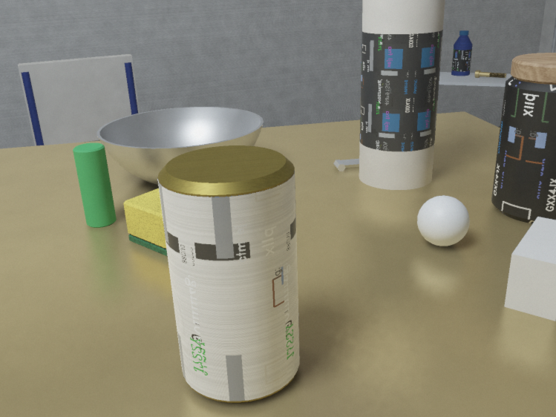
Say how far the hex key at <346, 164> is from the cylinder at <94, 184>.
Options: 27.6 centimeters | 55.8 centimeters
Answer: 27.6 centimeters
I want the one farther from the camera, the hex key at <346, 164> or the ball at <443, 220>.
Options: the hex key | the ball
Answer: the hex key
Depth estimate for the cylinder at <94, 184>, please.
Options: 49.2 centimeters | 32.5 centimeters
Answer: 49.2 centimeters
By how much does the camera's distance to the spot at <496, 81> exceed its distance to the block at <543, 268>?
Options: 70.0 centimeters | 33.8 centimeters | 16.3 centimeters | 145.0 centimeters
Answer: 145.0 centimeters
